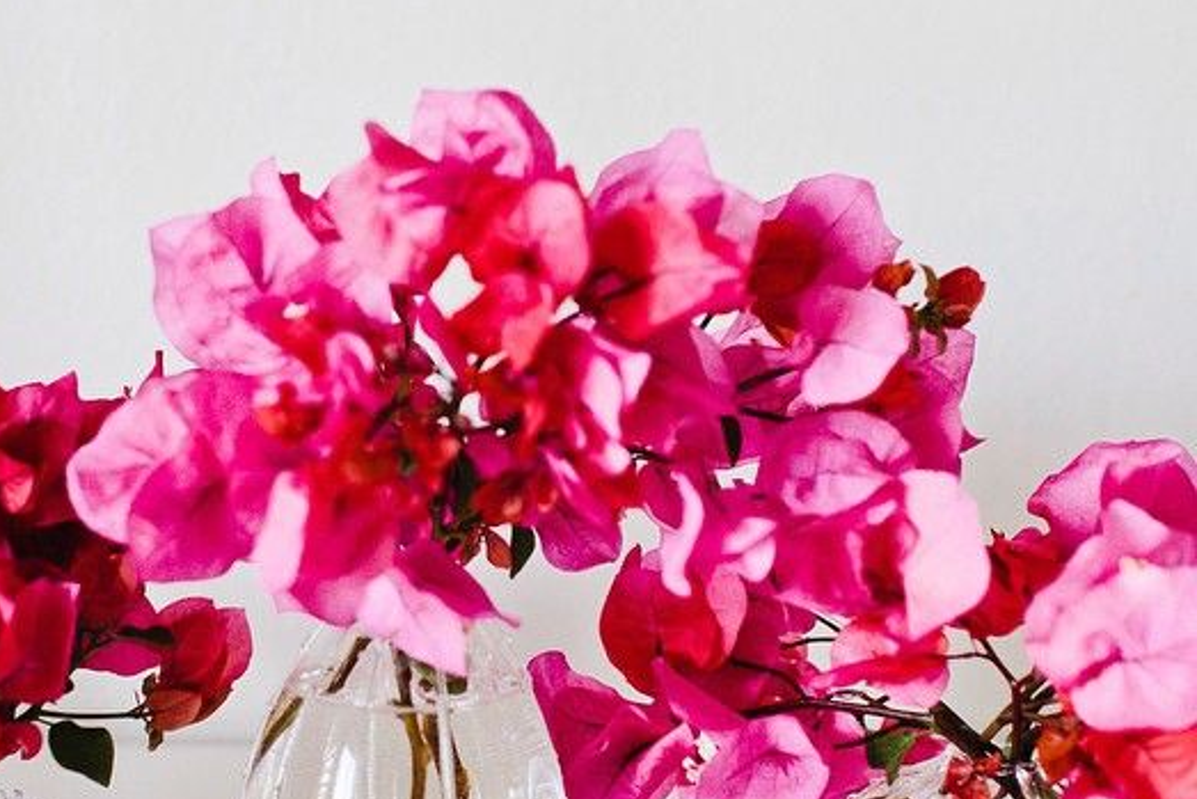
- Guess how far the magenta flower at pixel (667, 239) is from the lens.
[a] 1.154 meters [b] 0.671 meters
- b
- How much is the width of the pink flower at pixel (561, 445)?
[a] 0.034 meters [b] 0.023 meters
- a
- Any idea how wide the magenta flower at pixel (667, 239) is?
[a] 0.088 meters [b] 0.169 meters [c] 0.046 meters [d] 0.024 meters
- c
